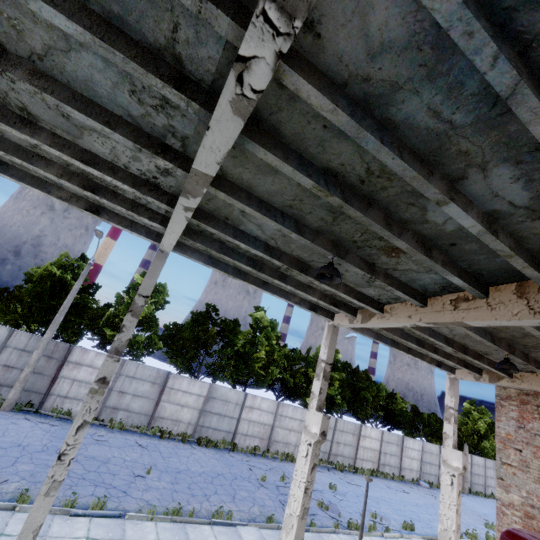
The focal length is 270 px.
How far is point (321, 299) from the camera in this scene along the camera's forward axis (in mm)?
7887

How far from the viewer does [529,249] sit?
4.33 metres

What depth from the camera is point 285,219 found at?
198 inches

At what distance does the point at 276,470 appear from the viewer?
1745 cm

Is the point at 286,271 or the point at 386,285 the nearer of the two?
the point at 386,285

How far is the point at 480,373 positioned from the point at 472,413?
123 feet

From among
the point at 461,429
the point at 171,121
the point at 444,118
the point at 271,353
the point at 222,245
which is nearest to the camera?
the point at 444,118

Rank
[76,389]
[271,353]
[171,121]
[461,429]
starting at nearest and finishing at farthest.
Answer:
[171,121]
[76,389]
[271,353]
[461,429]

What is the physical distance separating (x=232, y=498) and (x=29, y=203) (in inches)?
3533

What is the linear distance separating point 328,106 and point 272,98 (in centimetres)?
75

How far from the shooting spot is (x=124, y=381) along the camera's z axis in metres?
17.3

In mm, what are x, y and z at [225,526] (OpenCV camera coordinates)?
(-1634, 9478, 9961)

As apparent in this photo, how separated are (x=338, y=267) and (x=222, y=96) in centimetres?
470

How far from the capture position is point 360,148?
11.4 ft

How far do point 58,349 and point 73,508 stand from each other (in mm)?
10316

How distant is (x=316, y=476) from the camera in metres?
19.1

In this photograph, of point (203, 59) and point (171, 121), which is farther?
point (171, 121)

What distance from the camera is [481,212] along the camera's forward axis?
3842 mm

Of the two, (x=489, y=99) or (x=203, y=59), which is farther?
(x=203, y=59)

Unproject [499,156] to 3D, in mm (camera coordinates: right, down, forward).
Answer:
(2656, -1316, 3131)

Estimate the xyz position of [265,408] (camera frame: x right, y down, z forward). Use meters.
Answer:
(-0.36, 10.92, 21.23)

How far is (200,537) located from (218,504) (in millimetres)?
2503

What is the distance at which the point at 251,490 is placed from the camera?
13.6 meters
